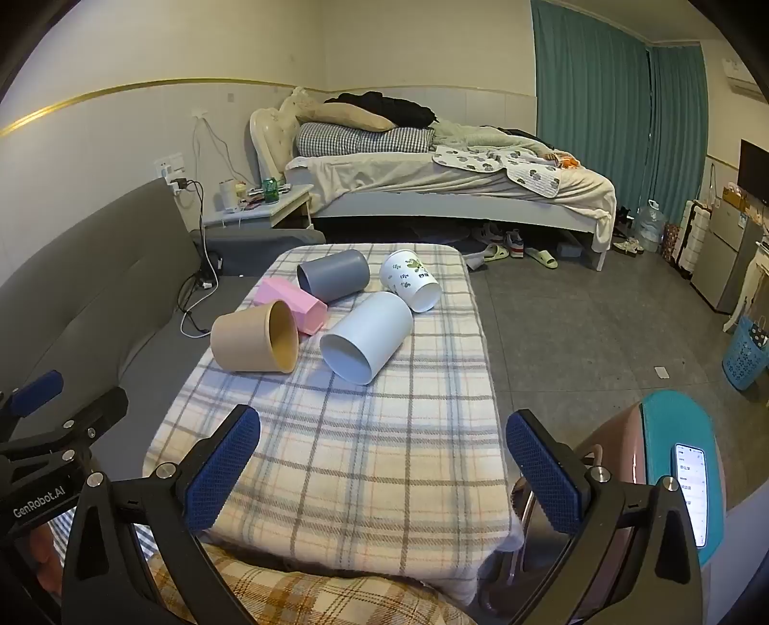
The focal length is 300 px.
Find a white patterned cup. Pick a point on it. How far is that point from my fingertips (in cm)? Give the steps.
Where the fingertips would meet: at (387, 404), depth ~ 12.9 cm
White patterned cup: at (409, 279), depth ~ 41.2 cm
Forward = object depth - fingertip depth = 41.2 - 12.9 = 28.3 cm
Right of the fingertips ~ 3.3 cm
Down from the fingertips ~ -9.7 cm
Total distance = sqrt(forward**2 + right**2 + down**2) = sqrt(28.3**2 + 3.3**2 + (-9.7)**2) = 30.1 cm
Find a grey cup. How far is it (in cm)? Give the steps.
Pixel: (334, 276)
Opposite edges: (328, 255), (340, 299)
Size in pixels = sqrt((340 - 328)**2 + (299 - 255)**2) = 46 px
True size ~ 7.1 cm
Depth = focal length * true size / size in pixels = 300 * 7.1 / 46 = 46.3 cm
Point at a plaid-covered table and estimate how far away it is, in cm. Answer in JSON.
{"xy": [361, 471], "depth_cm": 24.7}
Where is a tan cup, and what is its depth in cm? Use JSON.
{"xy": [254, 339], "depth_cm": 30.2}
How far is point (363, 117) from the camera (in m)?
1.449
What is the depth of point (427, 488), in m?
0.229
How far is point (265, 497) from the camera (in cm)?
22.2
